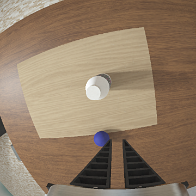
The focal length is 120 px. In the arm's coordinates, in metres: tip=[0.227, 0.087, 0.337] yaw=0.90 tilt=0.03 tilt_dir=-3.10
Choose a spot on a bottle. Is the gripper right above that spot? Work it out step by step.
Bottle: at (96, 90)
Spot straight below the gripper: (118, 96)
Offset right in the picture ≈ -0.042 m
Offset up in the picture ≈ 0.056 m
Picture right, in the arm's axes = (cos(yaw), sin(yaw)) = (cos(0.90), sin(0.90)) = (0.622, 0.783)
Picture up, in the arm's axes = (-sin(yaw), cos(yaw)) = (-0.783, 0.622)
Move = offset right · picture right + offset up · picture up = -0.042 · (0.622, 0.783) + 0.056 · (-0.783, 0.622) = (-0.070, 0.002) m
Goal = tip + move = (0.227, 0.087) + (-0.070, 0.002) = (0.157, 0.089) m
Distance to move = √((-0.070)² + 0.002²) = 0.070 m
Lined up (within 0.02 m)? 0.070 ≥ 0.02, so no
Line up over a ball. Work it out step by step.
Ball: at (101, 138)
Spot straight below the gripper: (118, 96)
Offset right in the picture ≈ -0.055 m
Offset up in the picture ≈ -0.130 m
Picture right, in the arm's axes = (cos(yaw), sin(yaw)) = (cos(0.90), sin(0.90)) = (0.622, 0.783)
Picture up, in the arm's axes = (-sin(yaw), cos(yaw)) = (-0.783, 0.622)
Move = offset right · picture right + offset up · picture up = -0.055 · (0.622, 0.783) + (-0.130) · (-0.783, 0.622) = (0.068, -0.124) m
Goal = tip + move = (0.227, 0.087) + (0.068, -0.124) = (0.295, -0.037) m
Distance to move = √(0.068² + (-0.124)²) = 0.141 m
Lined up already (within 0.02 m)? 0.141 ≥ 0.02, so no
